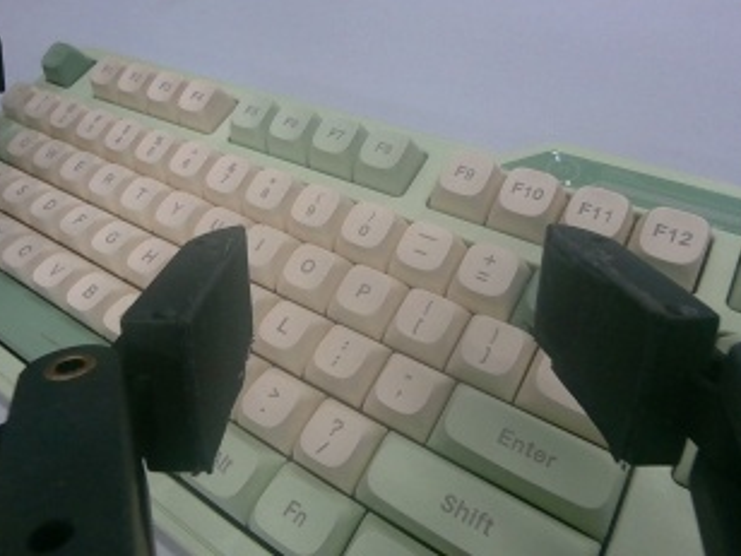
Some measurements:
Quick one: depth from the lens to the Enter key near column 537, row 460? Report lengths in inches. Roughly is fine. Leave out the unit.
4
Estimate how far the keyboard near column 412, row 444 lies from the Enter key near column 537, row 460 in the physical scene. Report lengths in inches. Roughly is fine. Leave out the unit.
1
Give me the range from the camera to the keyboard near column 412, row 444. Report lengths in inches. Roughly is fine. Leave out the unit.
5
